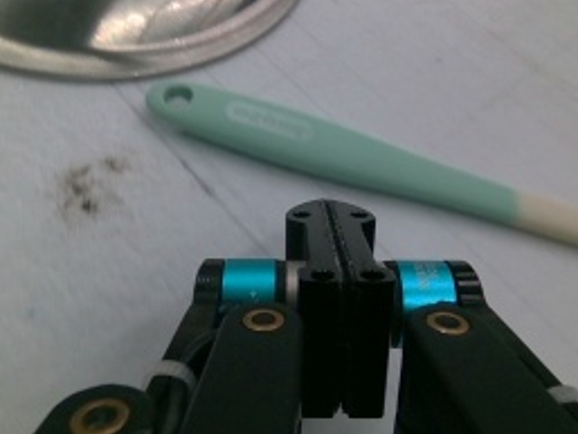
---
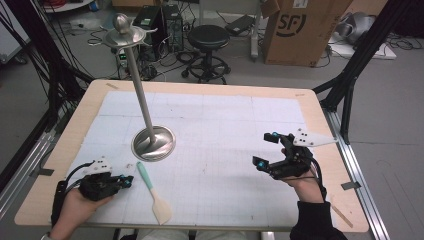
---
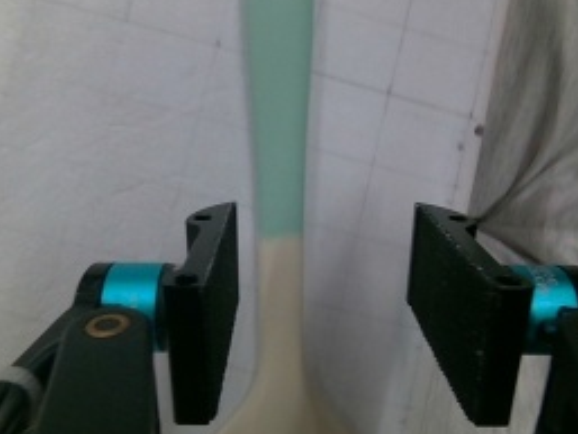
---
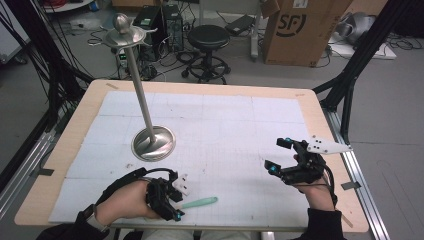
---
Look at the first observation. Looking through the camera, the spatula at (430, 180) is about 137 mm away.
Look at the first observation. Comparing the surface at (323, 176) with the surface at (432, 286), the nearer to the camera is the surface at (432, 286).
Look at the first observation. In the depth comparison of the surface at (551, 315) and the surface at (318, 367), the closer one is the surface at (318, 367).
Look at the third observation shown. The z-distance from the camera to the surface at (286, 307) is 125 mm.
